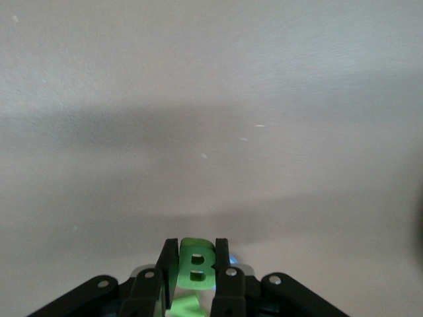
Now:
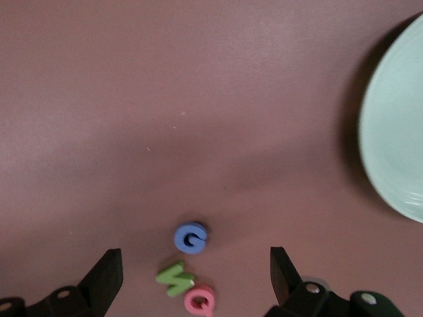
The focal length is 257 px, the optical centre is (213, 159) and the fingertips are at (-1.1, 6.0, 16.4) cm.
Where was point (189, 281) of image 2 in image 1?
[201, 315]
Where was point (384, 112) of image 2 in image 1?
out of view
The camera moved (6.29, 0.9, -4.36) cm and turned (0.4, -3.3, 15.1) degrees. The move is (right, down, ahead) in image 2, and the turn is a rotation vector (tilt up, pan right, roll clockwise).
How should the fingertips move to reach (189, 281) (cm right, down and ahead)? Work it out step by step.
In image 1: (201, 315)
Lens distortion: small
With the camera's turn undone = (201, 315) rotated by (-0.4, 3.3, -15.1) degrees = (257, 314)
Disparity in x = 257 − 189 = 68 px
Pixels from centre = 257 − 213 = 44 px
Depth = (focal length × move right − pixels from centre × move ahead) / disparity = (257 × 6.29 − 44 × (-4.36)) / 68 = (1616.53 − (-191.84)) / 68 = 1808.37 / 68 = 26.6 cm
Right of the camera = (x − centre x) × depth / focal length = (189 − 213) × 26.6 / 257 = -2.5 cm
Down from the camera = (y − centre y) × depth / focal length = (281 − 159) × 26.6 / 257 = 12.6 cm
From the fingertips = (right, down, depth) − fingertips = (-2.5, 12.6, 26.6) − (-1.1, 6.0, 16.4) = (-1.4, 6.6, 10.2) cm
Would closing now pinch that exact spot? no
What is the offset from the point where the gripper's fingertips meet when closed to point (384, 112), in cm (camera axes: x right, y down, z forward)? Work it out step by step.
In image 1: out of view, so can't triangulate
Depth by eye ≈ 22.8 cm
Right of the camera ≈ 15.5 cm
Down from the camera ≈ -4.2 cm
From the fingertips = (right, down, depth) − fingertips = (15.5, -4.2, 22.8) − (-1.1, 6.0, 16.4) = (16.6, -10.2, 6.4) cm
Would closing now pinch that exact spot? no
